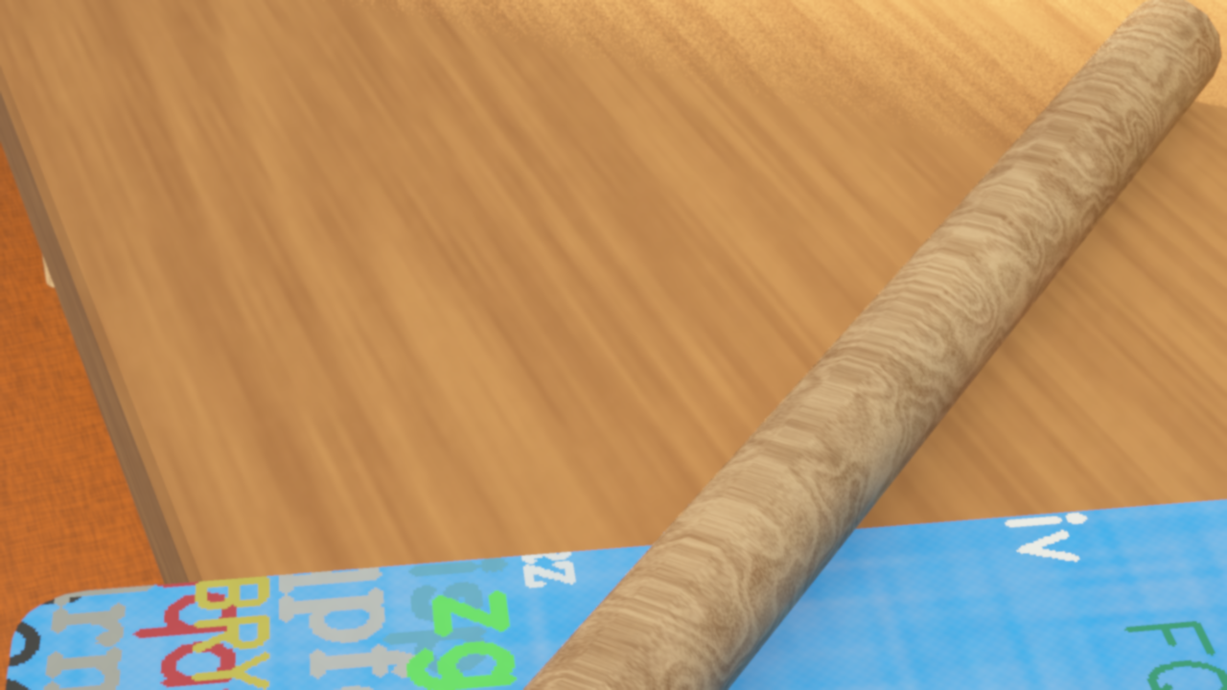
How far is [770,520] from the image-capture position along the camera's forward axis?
0.406m

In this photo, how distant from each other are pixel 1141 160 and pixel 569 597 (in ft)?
0.608

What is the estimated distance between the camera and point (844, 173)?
558mm

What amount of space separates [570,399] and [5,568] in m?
1.299

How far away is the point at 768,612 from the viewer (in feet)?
1.311

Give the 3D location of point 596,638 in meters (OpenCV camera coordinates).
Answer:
(-0.003, 0.046, 0.379)

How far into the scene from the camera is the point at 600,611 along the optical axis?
388 mm

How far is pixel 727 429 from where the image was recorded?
1.548ft

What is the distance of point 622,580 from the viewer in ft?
1.309

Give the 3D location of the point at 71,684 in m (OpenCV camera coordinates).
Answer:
(-0.091, 0.057, 0.410)

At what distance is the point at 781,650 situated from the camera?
1.362 ft

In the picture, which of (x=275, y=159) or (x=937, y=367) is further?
(x=275, y=159)

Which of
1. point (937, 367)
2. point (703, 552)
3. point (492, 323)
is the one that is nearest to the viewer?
point (703, 552)

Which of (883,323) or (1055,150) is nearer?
(883,323)

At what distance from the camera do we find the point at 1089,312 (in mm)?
507

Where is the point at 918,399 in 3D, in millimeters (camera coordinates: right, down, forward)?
(56, 10, 445)

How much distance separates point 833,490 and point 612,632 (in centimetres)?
5.8

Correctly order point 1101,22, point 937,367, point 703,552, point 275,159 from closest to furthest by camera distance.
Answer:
point 703,552 < point 937,367 < point 275,159 < point 1101,22

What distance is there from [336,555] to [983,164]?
0.652 ft

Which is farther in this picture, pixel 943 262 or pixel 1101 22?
pixel 1101 22

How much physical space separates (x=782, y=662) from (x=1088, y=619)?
2.15 inches

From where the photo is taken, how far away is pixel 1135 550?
1.435 ft
